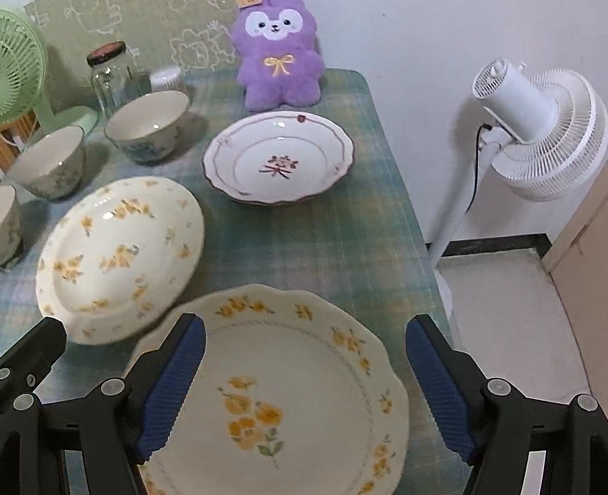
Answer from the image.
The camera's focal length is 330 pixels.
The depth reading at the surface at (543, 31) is 47.7 centimetres.
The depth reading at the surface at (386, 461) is 18.9 centimetres.
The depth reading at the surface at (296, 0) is 44.0 centimetres.
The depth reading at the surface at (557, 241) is 101.7 centimetres.
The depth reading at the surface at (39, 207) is 39.2 centimetres.
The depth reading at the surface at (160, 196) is 34.2 centimetres.
